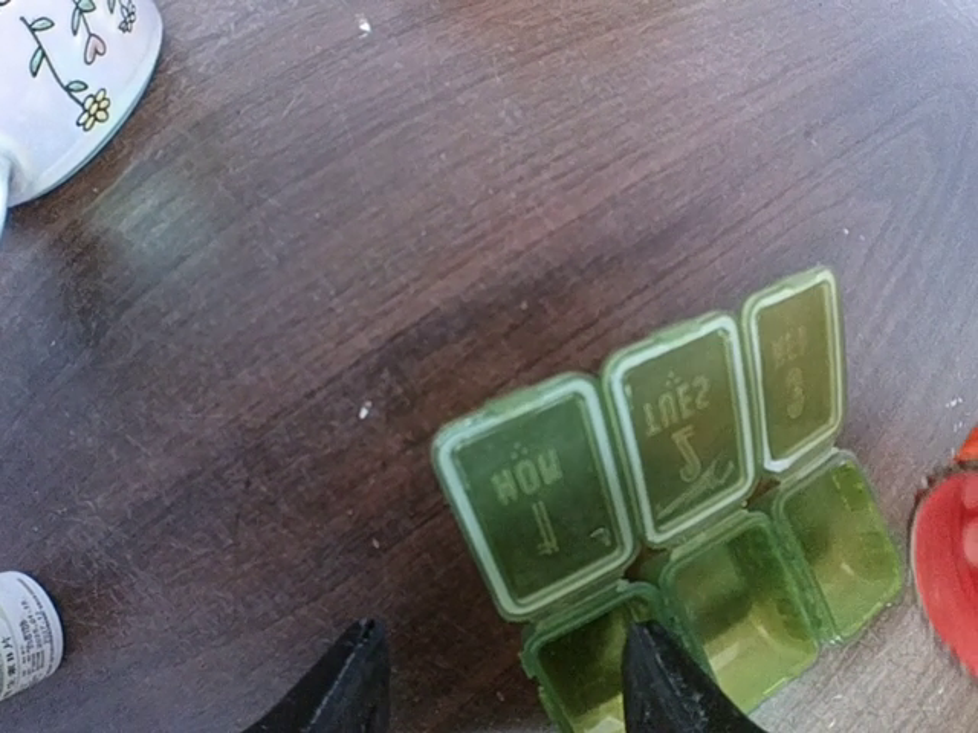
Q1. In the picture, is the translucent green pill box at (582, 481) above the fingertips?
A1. Yes

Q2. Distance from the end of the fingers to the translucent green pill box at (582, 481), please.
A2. Approximately 4 cm

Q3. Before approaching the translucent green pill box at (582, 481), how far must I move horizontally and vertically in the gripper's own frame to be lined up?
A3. Right by 1 cm, then up by 4 cm

